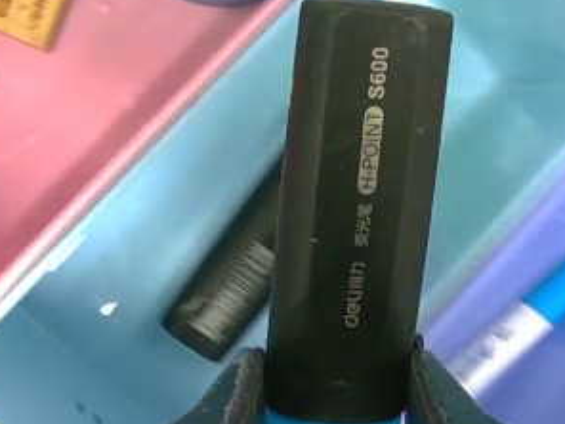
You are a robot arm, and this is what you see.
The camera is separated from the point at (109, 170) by 0.162 m.
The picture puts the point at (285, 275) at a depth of 0.130 m.
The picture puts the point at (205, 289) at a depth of 0.226 m.
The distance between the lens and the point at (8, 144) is 0.224 m.
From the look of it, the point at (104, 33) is 0.225 m from the camera.
